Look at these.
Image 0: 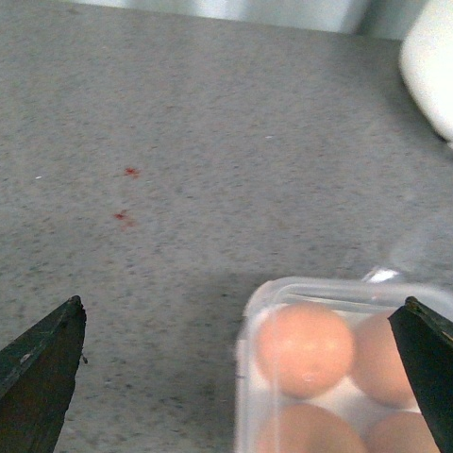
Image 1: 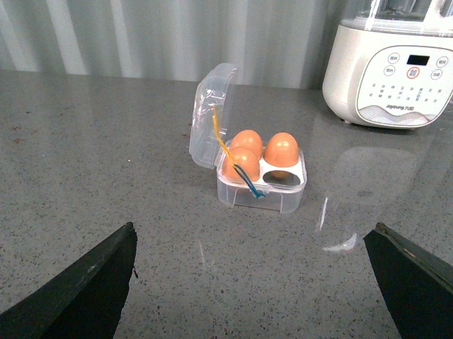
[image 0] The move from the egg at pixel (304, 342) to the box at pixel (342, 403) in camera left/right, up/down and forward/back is 17 millimeters right, 27 millimeters down and 3 millimeters forward.
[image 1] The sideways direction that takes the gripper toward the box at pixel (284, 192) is right.
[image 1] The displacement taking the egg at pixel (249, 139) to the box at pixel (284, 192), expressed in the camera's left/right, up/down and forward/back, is 32 millimeters right, 59 millimeters down and 40 millimeters back.
